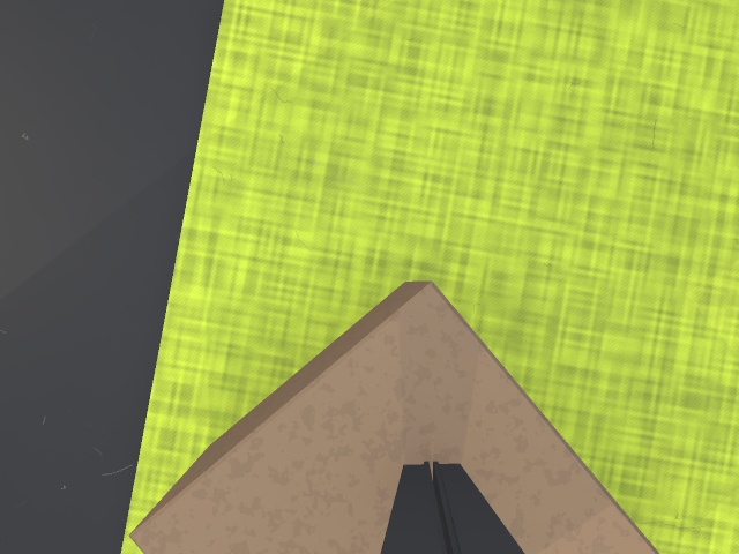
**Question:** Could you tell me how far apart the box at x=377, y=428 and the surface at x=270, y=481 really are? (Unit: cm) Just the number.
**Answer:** 2.4

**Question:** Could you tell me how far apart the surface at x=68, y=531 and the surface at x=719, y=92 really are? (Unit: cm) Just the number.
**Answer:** 24.9

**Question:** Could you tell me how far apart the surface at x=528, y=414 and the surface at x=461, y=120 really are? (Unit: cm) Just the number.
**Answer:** 10.1

